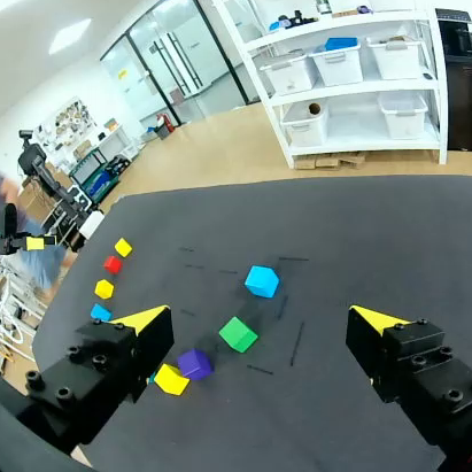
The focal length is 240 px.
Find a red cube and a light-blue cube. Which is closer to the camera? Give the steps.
Red cube: at (114, 264), depth ≈ 48.6 cm
Light-blue cube: at (262, 281), depth ≈ 30.2 cm
Depths: 30.2 < 48.6
Closer: light-blue cube
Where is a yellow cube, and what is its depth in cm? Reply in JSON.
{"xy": [170, 379], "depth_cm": 24.3}
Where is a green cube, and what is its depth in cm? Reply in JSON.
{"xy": [236, 333], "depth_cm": 26.3}
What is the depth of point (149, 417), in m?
0.234
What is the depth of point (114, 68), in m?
3.295
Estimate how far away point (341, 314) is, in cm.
26.3
